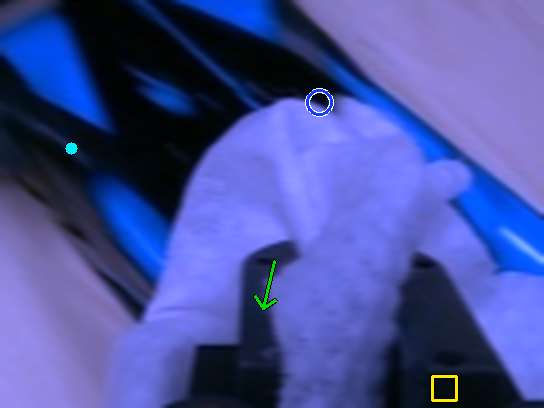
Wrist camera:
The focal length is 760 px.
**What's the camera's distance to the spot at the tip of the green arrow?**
approx. 0.081 meters

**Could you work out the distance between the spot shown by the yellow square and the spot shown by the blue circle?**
approx. 0.086 meters

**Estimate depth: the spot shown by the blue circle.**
approx. 0.146 meters

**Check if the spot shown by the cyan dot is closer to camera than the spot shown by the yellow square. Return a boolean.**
false

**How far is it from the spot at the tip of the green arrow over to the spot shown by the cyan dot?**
approx. 0.069 meters

